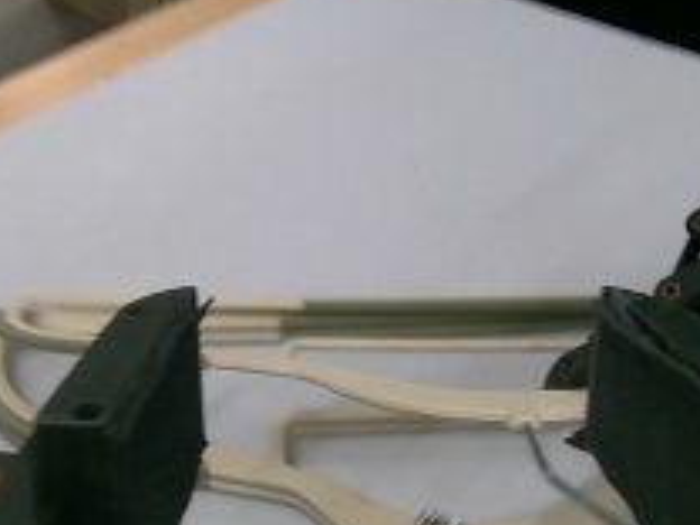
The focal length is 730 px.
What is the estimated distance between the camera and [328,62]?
0.51 m

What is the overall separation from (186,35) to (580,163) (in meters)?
0.33

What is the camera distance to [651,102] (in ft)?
1.50

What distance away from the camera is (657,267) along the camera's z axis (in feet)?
1.17

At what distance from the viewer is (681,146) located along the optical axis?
42.6 centimetres

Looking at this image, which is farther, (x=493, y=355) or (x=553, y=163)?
(x=553, y=163)

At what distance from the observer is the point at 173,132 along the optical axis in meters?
0.45

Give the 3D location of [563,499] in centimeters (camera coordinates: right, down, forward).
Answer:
(7.9, 8.8, 27.0)

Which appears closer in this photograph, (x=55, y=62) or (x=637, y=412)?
(x=637, y=412)

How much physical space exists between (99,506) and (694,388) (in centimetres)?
6.3

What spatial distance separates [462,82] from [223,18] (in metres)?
0.22

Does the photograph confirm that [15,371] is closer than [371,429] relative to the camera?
No

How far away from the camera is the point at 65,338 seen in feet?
1.06

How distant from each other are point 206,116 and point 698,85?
30.9cm

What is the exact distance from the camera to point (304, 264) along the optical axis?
0.36 metres

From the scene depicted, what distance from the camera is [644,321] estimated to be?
92 mm

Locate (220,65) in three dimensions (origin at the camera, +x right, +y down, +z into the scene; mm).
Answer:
(-90, -135, 508)

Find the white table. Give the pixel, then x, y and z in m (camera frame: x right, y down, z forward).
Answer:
(365, 112), at (0.009, -0.093, 0.461)
